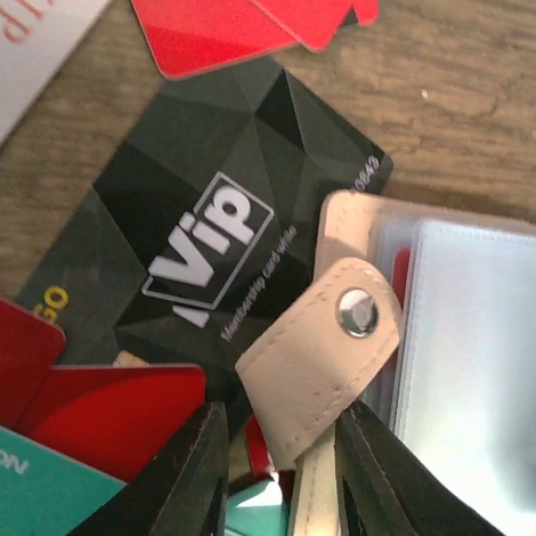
Question: If a gripper meant to grasp the leftmost of the black VIP card @ column 185, row 251 or the red VIP card @ column 311, row 19 in the image slipped onto the other one, which did it end up grasping? Answer in JSON.
Answer: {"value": "the red VIP card"}

Question: To decrease the gap between the black VIP card @ column 185, row 251 and the red VIP card @ column 311, row 19 by moving only the black VIP card @ column 185, row 251, do I sweep it left or right in the image? Answer in JSON.
Answer: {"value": "right"}

